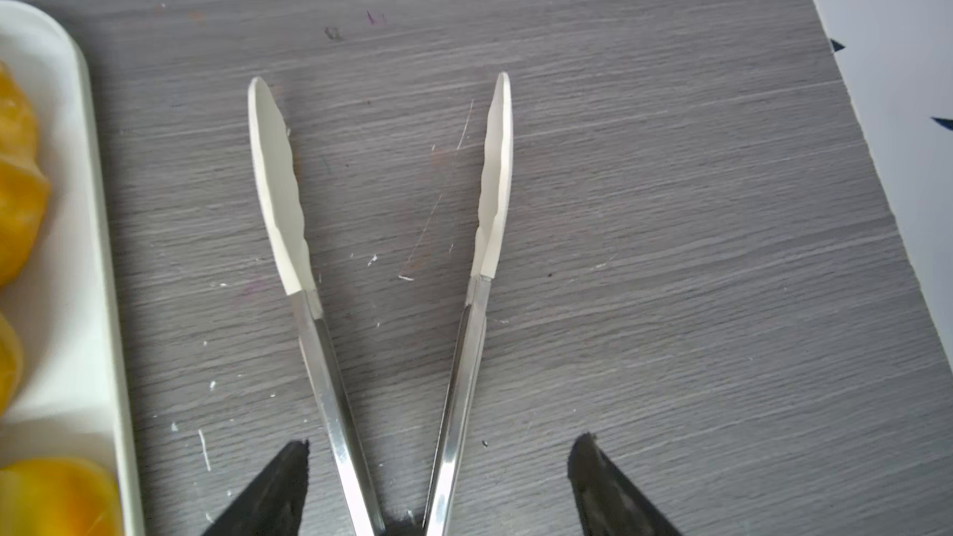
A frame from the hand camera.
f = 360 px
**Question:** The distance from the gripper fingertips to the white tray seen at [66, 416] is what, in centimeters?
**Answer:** about 16.4 cm

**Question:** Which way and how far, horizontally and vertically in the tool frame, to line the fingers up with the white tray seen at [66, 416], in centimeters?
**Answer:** left 15.3 cm / down 3.7 cm

